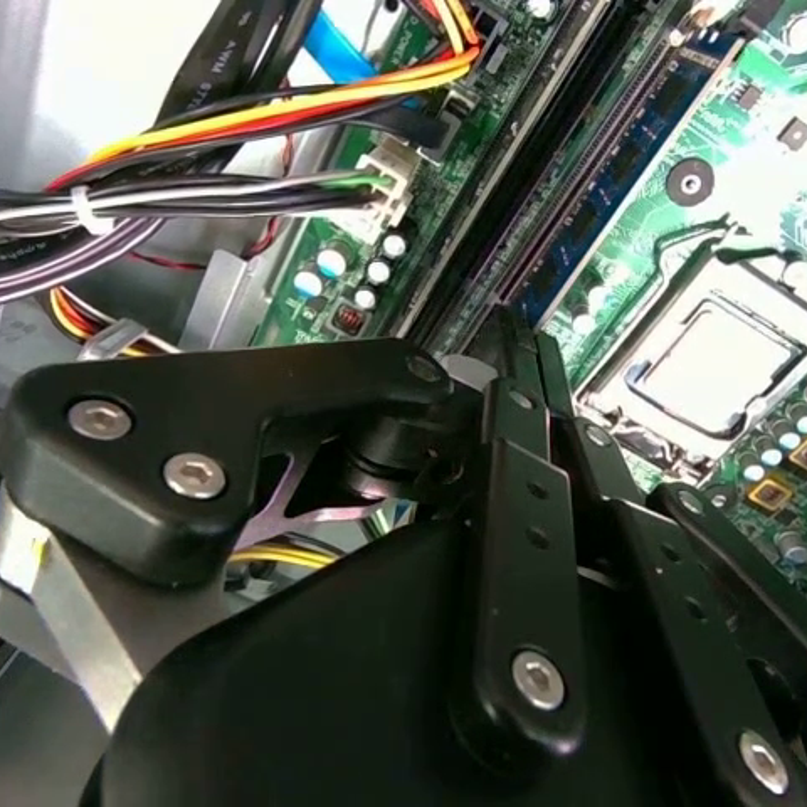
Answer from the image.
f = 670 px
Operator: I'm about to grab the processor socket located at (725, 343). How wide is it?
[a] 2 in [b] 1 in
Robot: [a] 2 in
